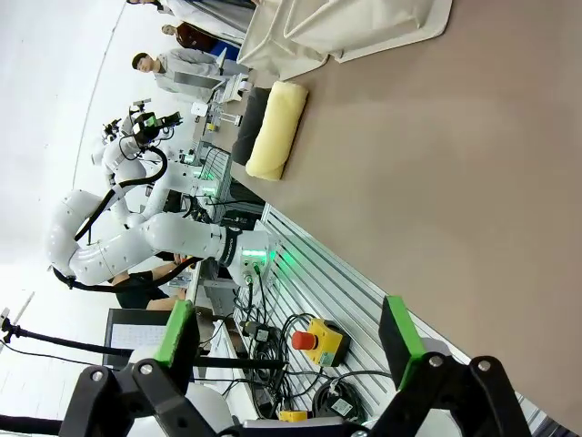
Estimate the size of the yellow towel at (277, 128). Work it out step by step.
Actual span ≈ 20.7 cm
Endpoints: (261, 178), (292, 84)
Span in the image = √((292 − 261)² + (178 − 84)²) = 99 px
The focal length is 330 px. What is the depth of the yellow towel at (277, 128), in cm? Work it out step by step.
Depth = focal length × actual span / span in the image = 330 × 20.7 / 99 = 69.0 cm
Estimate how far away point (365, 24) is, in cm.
37.6
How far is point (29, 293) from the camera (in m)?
3.600
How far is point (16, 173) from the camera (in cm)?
385.7
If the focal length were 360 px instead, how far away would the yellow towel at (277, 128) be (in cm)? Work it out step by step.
Depth = focal length × actual span / span in the image = 360 × 20.7 / 99 = 75.3 cm
